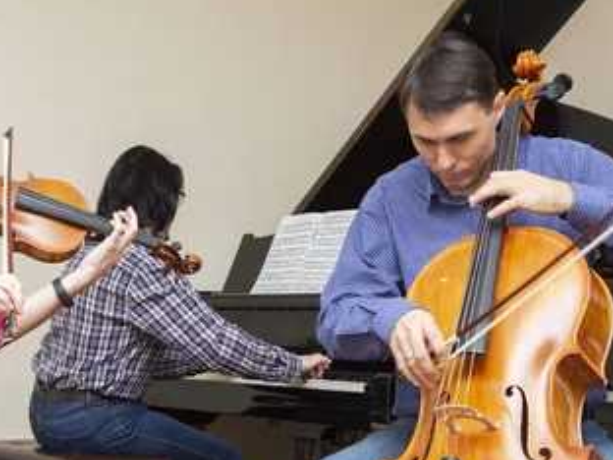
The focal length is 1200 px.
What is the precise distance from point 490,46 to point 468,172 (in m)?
1.49

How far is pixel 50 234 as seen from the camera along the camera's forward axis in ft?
7.29

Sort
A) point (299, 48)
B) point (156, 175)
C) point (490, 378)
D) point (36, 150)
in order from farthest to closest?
point (299, 48), point (36, 150), point (156, 175), point (490, 378)

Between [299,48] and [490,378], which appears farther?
[299,48]

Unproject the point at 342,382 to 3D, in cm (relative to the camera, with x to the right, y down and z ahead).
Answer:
(8, 36, 282)

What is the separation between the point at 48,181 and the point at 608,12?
3250mm

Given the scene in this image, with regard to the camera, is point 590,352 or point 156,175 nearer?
point 590,352

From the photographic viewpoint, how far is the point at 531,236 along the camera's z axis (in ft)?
5.97

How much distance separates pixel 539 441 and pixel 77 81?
107 inches

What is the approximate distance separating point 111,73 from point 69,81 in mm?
160

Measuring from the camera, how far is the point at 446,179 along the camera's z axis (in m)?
1.99

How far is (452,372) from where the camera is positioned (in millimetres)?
1740

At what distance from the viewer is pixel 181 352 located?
289 centimetres

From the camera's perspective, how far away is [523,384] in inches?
65.9

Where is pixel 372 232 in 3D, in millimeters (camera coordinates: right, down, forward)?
(112, 5, 2088)

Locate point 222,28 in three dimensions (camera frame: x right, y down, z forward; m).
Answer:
(-0.30, -0.73, 4.36)

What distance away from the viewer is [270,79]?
449 centimetres

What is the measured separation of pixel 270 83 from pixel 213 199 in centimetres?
51

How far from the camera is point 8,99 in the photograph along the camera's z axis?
152 inches

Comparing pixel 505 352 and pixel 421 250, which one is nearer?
pixel 505 352

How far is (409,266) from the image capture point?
2049mm

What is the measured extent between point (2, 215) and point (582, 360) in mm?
952

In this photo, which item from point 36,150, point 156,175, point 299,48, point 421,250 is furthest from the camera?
point 299,48
